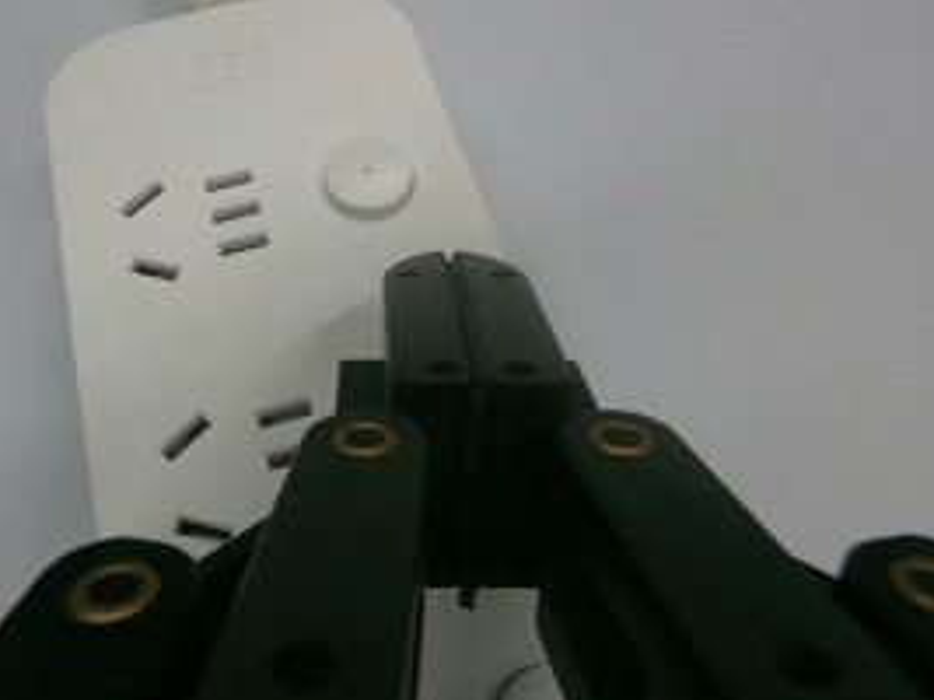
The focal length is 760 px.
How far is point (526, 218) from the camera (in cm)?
16.2
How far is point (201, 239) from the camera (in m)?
0.125
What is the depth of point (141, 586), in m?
0.062
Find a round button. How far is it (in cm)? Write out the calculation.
Location: (369, 173)
Opposite edges: (327, 178), (414, 178)
Apparent size = 414 - 327 = 87 px
Physical size ≈ 1.4 cm
Distance = focal length · physical size / apparent size = 760 · 1.4 / 87 = 12.2 cm
